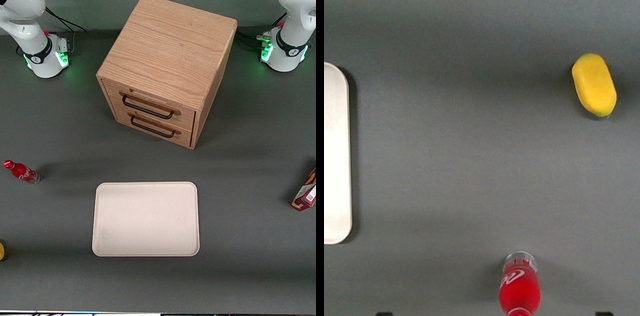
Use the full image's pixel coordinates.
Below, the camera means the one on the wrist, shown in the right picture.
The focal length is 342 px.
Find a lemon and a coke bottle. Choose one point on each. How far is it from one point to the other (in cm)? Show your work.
Lemon: at (594, 85), depth ≈ 44.2 cm
Coke bottle: at (519, 295), depth ≈ 39.2 cm
Difference in the image plane ≈ 27.7 cm
Depth difference = 44.2 − 39.2 = 5.0 cm
Straight-line distance = √(difference in the image plane² + depth difference²) = √(27.7² + 5.0²) = 28.1 cm
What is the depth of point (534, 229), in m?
0.520
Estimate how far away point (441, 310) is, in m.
0.543
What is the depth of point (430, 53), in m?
0.484
